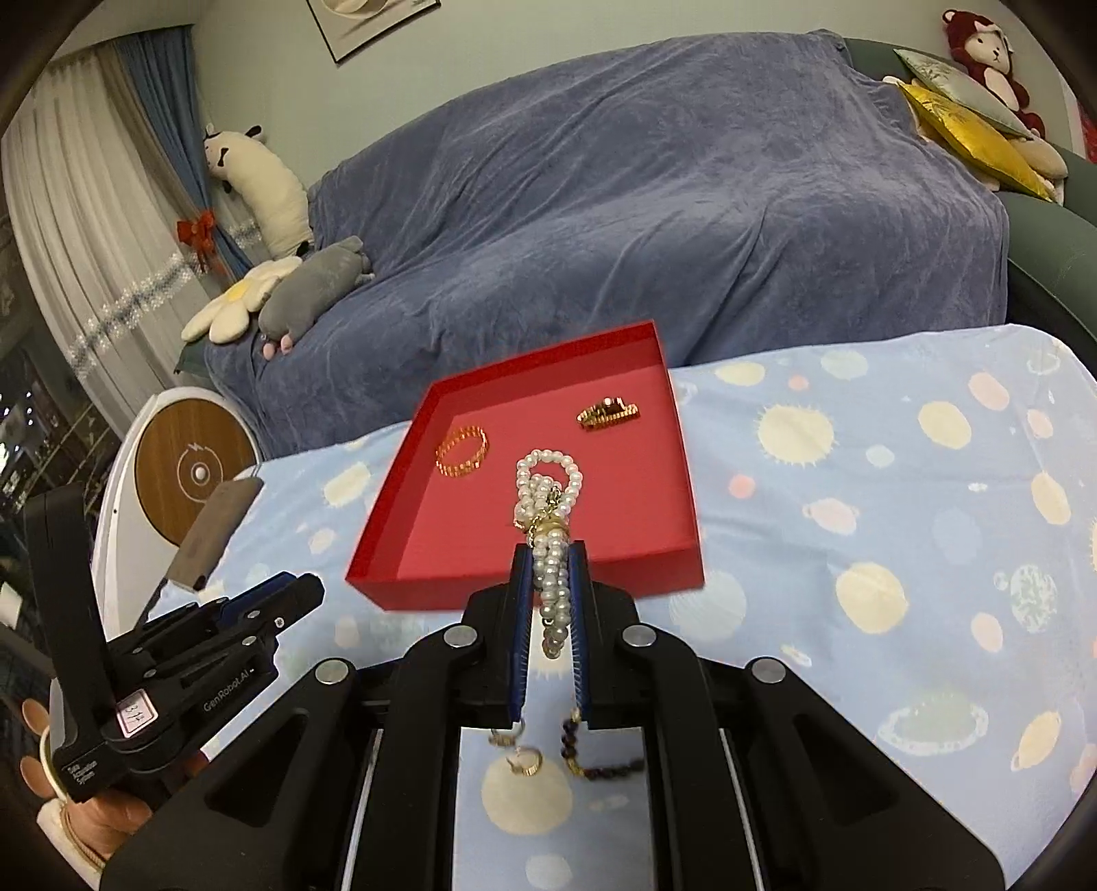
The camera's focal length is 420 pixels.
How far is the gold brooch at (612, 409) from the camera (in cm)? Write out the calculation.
Actual size: about 5.1 cm
Opposite edges: (577, 420), (634, 404)
Size in pixels = sqrt((634 - 577)^2 + (420 - 404)^2) = 59 px
Distance from the camera = focal length * actual size / size in pixels = 420 * 5.1 / 59 = 36.3 cm
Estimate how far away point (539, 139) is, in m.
0.948
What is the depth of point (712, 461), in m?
0.293
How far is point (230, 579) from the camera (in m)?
0.391
